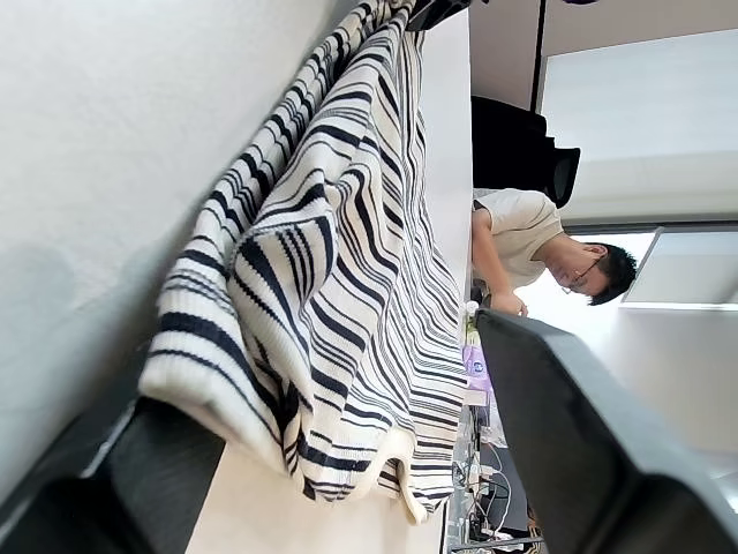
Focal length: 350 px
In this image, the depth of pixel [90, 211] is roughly 7 cm.
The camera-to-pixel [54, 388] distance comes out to 6 cm.
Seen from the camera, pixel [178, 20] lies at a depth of 8 cm.
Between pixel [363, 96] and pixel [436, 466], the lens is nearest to pixel [363, 96].
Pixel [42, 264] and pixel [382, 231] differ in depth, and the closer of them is pixel [42, 264].
